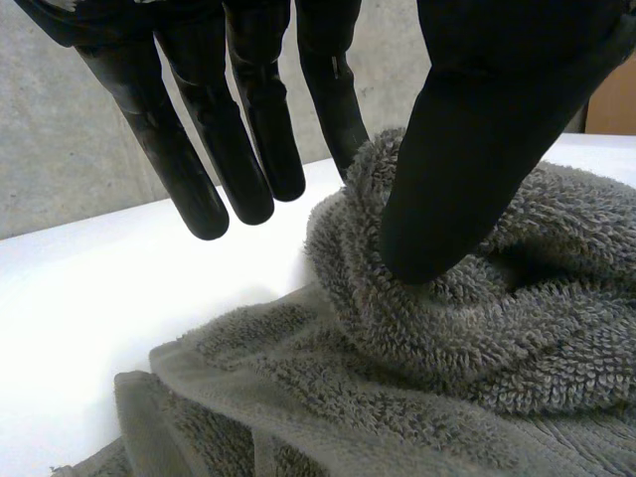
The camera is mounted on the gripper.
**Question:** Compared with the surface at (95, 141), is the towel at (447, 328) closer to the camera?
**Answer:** yes

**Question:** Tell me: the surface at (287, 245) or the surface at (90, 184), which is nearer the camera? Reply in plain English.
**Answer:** Closer: the surface at (287, 245)

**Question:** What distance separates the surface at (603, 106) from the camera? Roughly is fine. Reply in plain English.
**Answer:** The depth is 0.86 m.

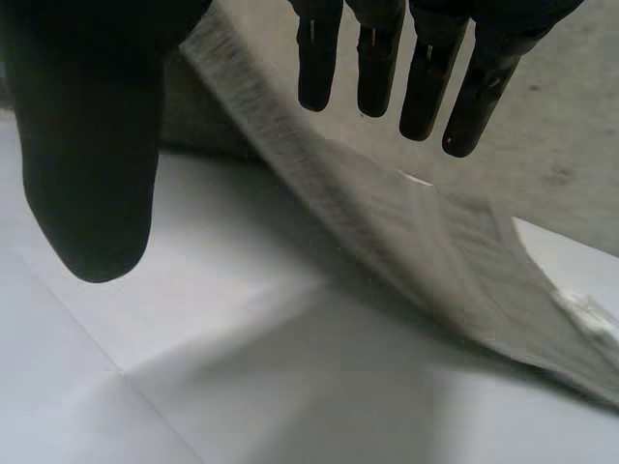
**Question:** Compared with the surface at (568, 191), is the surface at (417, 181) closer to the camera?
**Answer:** no

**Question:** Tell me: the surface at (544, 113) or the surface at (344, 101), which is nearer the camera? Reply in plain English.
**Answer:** Closer: the surface at (544, 113)

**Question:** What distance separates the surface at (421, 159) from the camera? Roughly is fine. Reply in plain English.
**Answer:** The depth is 0.61 m.

